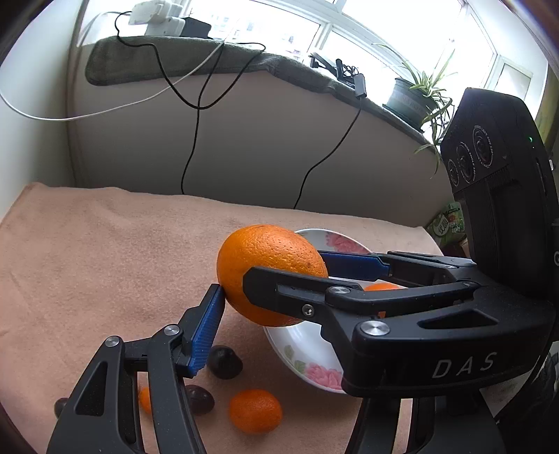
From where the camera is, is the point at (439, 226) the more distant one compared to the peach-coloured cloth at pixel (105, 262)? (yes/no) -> yes
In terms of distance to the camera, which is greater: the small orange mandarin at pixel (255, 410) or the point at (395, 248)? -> Of the small orange mandarin at pixel (255, 410) and the point at (395, 248), the more remote from the camera is the point at (395, 248).
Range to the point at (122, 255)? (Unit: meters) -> The depth of the point at (122, 255) is 0.167 m.
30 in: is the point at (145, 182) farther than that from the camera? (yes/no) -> no
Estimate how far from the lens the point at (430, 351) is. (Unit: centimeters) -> The point at (430, 351) is at a depth of 3.7 cm.
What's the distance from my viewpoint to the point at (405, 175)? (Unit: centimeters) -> The depth of the point at (405, 175) is 50.0 cm.
